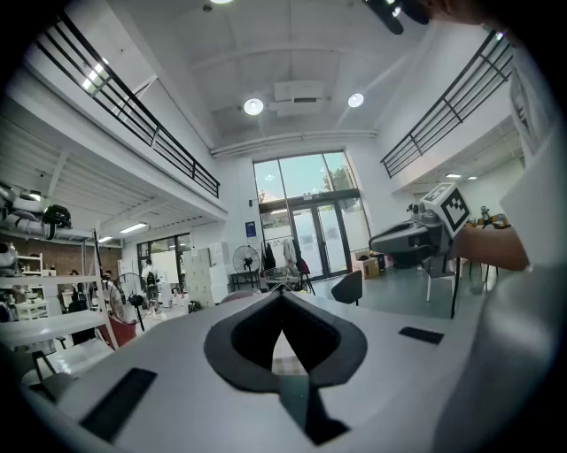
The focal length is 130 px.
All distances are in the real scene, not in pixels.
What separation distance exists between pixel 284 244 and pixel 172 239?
4.218 m

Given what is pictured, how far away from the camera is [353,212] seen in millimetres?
4221

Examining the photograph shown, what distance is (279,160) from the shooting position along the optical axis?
4.629m

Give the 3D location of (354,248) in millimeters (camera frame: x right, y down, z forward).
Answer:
(2443, 687, 4006)

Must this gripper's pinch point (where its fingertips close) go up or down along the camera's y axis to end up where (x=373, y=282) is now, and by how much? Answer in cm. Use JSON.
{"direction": "down", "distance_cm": 127.3}

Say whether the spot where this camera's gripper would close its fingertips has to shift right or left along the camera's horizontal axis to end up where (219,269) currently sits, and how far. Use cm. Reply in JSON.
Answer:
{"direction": "left", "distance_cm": 165.3}

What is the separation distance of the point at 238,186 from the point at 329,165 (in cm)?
334.6

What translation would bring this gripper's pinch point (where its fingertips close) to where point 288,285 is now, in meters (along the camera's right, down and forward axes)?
(0.199, 1.362, 2.982)

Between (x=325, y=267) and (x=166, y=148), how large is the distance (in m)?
5.007

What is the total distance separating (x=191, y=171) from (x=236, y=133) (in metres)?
2.741

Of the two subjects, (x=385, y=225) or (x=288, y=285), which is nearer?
(x=288, y=285)

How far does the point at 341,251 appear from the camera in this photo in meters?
4.012

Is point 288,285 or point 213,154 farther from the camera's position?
point 213,154

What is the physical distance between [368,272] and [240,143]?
547.7 cm

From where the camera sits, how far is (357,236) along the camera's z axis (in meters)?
4.073

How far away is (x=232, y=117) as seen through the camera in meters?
3.599

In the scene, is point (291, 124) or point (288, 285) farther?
point (291, 124)

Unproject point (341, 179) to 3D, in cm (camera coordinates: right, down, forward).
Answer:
(223.6, -174.9, 445.3)

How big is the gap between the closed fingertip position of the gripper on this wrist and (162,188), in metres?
2.472

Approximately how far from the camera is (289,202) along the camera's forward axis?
4.303m

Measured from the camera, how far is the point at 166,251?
13.625 ft

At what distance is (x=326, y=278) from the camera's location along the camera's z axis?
3.863 meters

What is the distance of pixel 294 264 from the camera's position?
3427mm

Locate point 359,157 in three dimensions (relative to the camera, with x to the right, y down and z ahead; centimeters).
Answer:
(296.0, -262.6, 423.3)

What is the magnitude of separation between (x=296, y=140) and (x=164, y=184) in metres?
4.176
